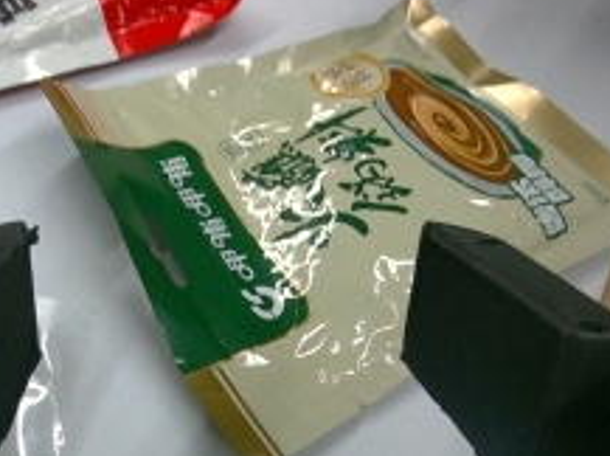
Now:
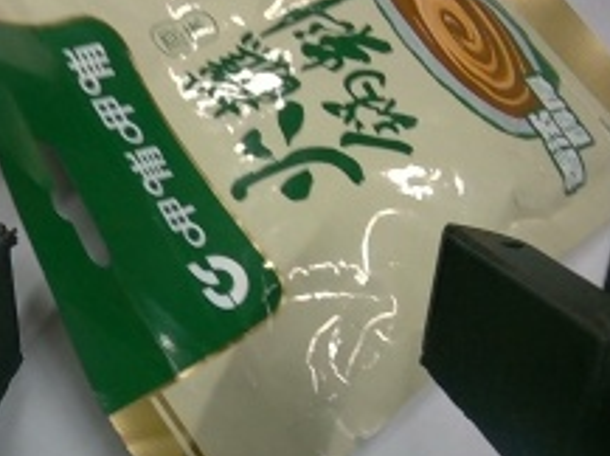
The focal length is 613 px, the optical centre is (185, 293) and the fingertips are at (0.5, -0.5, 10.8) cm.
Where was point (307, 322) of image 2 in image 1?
[328, 330]
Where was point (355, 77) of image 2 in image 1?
[363, 164]
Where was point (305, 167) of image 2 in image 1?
[325, 226]
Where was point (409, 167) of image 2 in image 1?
[405, 223]
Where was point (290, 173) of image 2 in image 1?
[315, 230]
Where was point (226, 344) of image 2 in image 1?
[266, 341]
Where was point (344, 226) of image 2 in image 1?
[354, 265]
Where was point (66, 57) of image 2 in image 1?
[161, 165]
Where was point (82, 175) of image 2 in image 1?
[171, 236]
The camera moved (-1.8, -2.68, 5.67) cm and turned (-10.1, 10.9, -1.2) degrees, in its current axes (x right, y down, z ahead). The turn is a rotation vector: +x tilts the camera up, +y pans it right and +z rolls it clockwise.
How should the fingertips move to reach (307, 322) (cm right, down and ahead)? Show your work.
Match in image 1: (328, 330)
Lens distortion: small
Corrected for the turn = (328, 330) rotated by (10.1, -10.9, 1.2) degrees = (209, 223)
Parallax in y = 223 − 322 = -99 px
Pixels from centre = 223 − 293 = -70 px
Depth = (focal length × move down − pixels from centre × move ahead) / parallax = (613 × (-2.68) − (-70) × 5.67) / (-99) = (-1642.84 − (-396.9)) / (-99) = -1245.94 / (-99) = 12.6 cm
Right of the camera = (x − centre x) × depth / focal length = (307 − 185) × 12.6 / 613 = 2.5 cm
Down from the camera = (y − centre y) × depth / focal length = (322 − 293) × 12.6 / 613 = 0.6 cm
Offset = (right, down, depth) − fingertips = (2.5, 0.6, 12.6) − (0.5, -0.5, 10.8) = (2.0, 1.1, 1.8) cm
If I closed now, would that point be between the fingertips? maybe
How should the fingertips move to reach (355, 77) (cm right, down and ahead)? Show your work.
Match in image 1: (363, 164)
Lens distortion: small
Corrected for the turn = (363, 164) rotated by (10.1, -10.9, 1.2) degrees = (251, 55)
Parallax in x = 251 − 355 = -104 px
Pixels from centre = 251 − 185 = 66 px
Depth = (focal length × move right − pixels from centre × move ahead) / parallax = (613 × (-1.8) − 66 × 5.67) / (-104) = (-1103.4 − 374.22) / (-104) = -1477.62 / (-104) = 14.2 cm
Right of the camera = (x − centre x) × depth / focal length = (355 − 185) × 14.2 / 613 = 3.9 cm
Down from the camera = (y − centre y) × depth / focal length = (77 − 293) × 14.2 / 613 = -5.0 cm
Offset = (right, down, depth) − fingertips = (3.9, -5.0, 14.2) − (0.5, -0.5, 10.8) = (3.4, -4.5, 3.4) cm
If I closed now, would that point be between the fingertips? no
